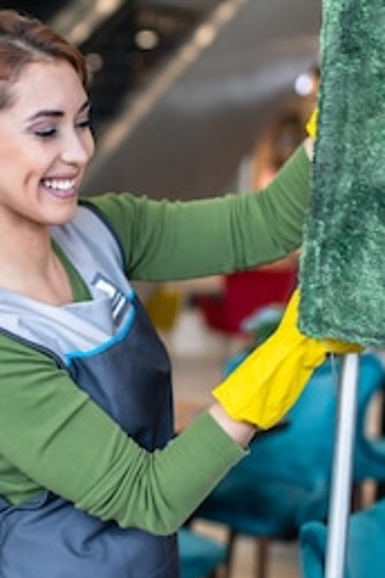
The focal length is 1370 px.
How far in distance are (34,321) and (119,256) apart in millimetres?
292

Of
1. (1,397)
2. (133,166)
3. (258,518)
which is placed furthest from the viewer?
(133,166)

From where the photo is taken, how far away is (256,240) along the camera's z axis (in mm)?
1893

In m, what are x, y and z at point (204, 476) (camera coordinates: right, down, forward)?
(0.01, 0.20, 1.44)

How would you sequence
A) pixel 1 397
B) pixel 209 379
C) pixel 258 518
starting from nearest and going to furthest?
1. pixel 1 397
2. pixel 258 518
3. pixel 209 379

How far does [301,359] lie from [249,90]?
7.07 metres

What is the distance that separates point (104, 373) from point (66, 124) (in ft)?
0.98

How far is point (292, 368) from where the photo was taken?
1.41m

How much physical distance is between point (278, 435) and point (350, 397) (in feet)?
10.6

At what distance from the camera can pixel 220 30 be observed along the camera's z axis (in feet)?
26.5

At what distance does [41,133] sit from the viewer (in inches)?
63.3

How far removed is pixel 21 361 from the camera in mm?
1484

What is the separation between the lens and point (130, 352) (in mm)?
1626

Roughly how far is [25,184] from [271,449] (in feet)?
10.8

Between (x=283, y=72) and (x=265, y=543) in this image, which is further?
(x=283, y=72)

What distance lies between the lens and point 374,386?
5.00 meters

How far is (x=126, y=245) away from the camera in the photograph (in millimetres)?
1910

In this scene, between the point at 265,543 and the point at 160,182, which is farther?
the point at 160,182

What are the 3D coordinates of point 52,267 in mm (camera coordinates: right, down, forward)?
(-174, -26, 1700)

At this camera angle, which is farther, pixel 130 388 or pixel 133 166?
pixel 133 166

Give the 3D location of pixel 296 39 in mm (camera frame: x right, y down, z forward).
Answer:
(651, -1565, 8747)

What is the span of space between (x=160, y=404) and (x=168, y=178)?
6066mm

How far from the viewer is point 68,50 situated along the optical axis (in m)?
1.69
